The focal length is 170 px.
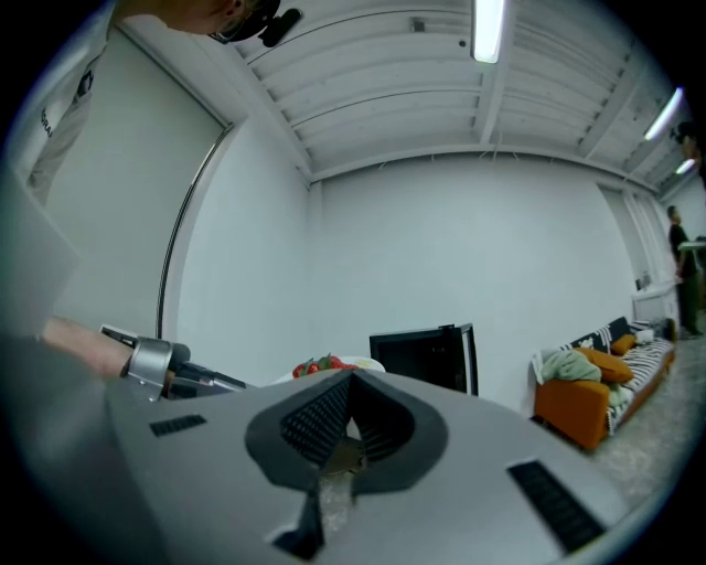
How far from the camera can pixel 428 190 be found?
1.518 m

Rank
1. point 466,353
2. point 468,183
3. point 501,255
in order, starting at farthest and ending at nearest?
point 468,183 > point 501,255 > point 466,353

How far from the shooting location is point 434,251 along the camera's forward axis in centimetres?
135.6

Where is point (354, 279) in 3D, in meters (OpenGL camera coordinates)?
(-0.003, 0.025, -1.461)

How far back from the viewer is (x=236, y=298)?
32.07 inches

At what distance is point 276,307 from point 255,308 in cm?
18.8

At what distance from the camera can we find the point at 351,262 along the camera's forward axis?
1.510 meters

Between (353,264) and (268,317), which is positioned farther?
(353,264)

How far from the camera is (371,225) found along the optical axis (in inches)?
61.42

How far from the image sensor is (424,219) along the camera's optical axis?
1.451 meters

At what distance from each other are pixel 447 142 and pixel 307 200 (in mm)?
1745

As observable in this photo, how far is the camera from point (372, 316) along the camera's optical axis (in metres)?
1.350

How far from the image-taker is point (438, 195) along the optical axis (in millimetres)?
1476

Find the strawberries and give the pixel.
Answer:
(321,365)

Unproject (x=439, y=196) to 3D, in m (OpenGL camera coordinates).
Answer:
(0.853, 0.865, -1.470)

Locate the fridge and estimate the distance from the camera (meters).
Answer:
(425, 356), 0.737 meters

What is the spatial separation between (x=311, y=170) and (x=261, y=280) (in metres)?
1.472

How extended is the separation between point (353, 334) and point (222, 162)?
154.5 centimetres

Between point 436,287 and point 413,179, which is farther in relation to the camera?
point 413,179
